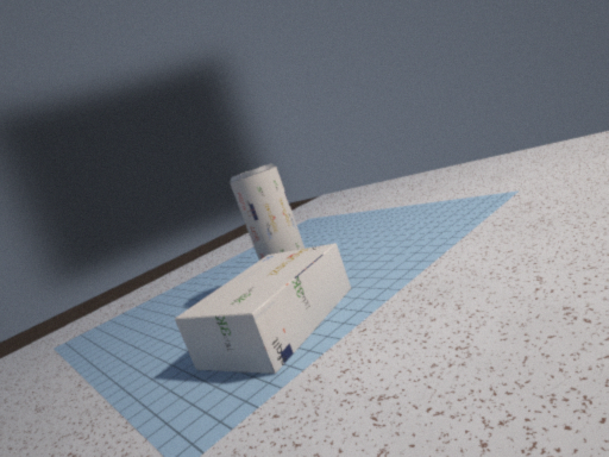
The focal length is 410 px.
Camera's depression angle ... 11°
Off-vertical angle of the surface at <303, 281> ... 1°
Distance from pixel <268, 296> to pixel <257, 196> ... 6in
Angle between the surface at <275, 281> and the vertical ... 90°
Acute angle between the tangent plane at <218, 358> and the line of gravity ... 0°
